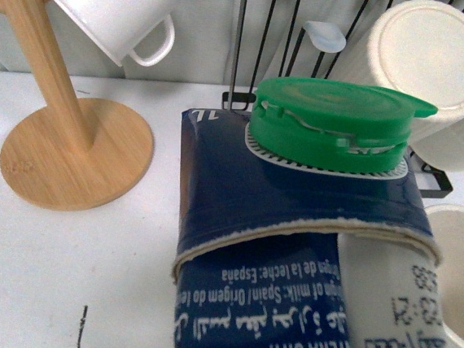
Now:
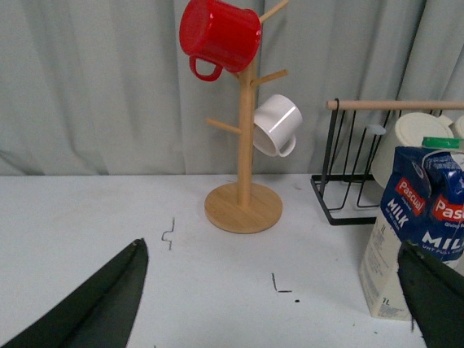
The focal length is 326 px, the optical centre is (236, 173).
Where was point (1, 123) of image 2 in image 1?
out of view
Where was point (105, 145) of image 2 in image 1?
out of view
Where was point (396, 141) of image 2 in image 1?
[364, 71]
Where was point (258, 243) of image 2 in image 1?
[83, 233]
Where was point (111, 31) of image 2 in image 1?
out of view
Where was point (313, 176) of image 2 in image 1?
[225, 94]
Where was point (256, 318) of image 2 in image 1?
out of view
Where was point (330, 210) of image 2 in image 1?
hidden
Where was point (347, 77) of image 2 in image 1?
out of view
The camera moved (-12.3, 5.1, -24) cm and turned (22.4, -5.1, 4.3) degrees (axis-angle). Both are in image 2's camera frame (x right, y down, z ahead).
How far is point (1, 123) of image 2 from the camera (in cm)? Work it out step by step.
In image 1: out of view, so can't triangulate
Depth: about 53.0 cm
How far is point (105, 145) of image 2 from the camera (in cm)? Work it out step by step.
In image 1: out of view, so can't triangulate
Depth: about 55.4 cm
